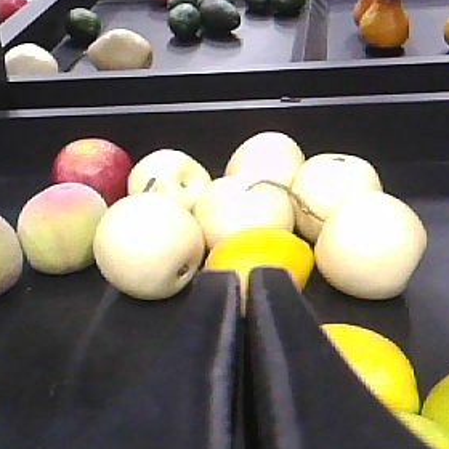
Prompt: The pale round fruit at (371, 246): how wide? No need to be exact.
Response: 3 inches, roughly.

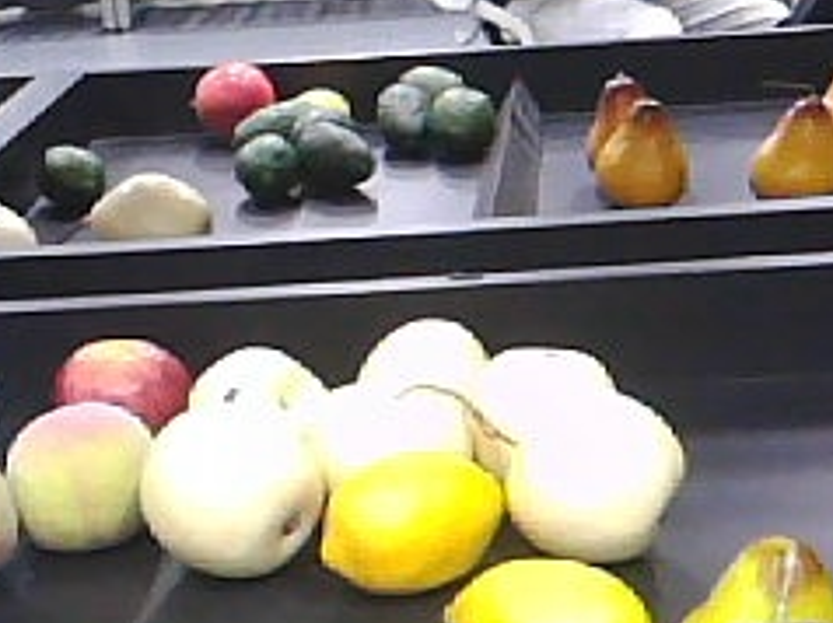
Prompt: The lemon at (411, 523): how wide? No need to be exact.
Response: 3 inches, roughly.

